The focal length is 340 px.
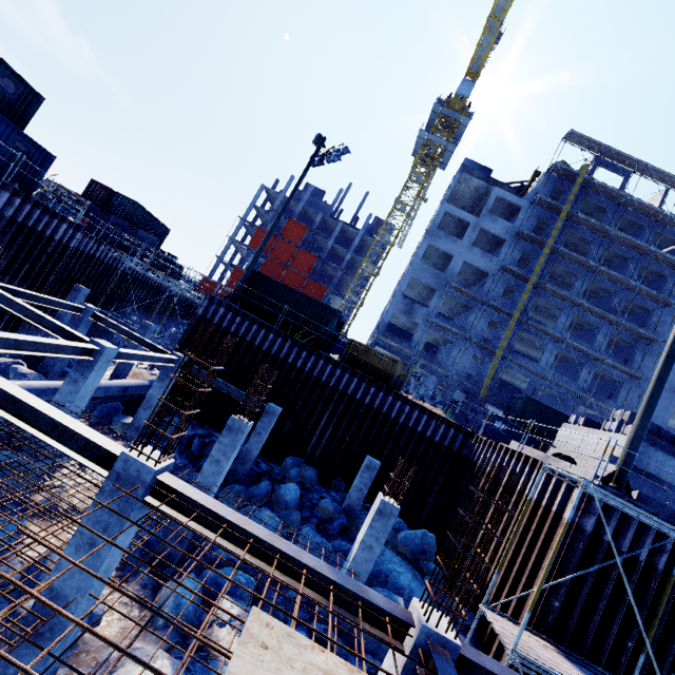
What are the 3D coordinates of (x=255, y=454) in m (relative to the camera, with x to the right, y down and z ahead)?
(-3.57, 5.09, 14.73)

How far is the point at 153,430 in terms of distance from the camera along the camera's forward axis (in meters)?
5.17

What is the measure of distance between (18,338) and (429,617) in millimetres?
9965

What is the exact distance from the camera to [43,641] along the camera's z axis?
4.77 metres

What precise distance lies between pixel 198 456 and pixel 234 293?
8621 mm

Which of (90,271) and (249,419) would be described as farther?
(90,271)

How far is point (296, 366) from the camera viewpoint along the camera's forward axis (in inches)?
693

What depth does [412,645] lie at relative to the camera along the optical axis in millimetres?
4688

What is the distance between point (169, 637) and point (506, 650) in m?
7.23

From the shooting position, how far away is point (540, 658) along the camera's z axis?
754 cm

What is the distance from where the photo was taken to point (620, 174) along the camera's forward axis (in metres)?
35.5

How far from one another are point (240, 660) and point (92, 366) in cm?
1005

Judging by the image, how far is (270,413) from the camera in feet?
49.0

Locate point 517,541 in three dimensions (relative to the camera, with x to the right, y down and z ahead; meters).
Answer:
(5.68, 6.44, 10.66)

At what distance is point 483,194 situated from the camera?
36969 mm

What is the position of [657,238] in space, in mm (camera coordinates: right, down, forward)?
(34351, -10583, 36219)

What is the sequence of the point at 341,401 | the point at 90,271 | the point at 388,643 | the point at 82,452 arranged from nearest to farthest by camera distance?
1. the point at 388,643
2. the point at 82,452
3. the point at 341,401
4. the point at 90,271

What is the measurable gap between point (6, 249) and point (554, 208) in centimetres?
4249

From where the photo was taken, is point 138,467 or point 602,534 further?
point 602,534

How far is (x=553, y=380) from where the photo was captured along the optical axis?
31.5m

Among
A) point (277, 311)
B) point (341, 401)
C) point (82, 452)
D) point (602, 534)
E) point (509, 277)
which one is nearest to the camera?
point (82, 452)

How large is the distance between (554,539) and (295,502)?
30.1 feet

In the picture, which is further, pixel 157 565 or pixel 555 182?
pixel 555 182
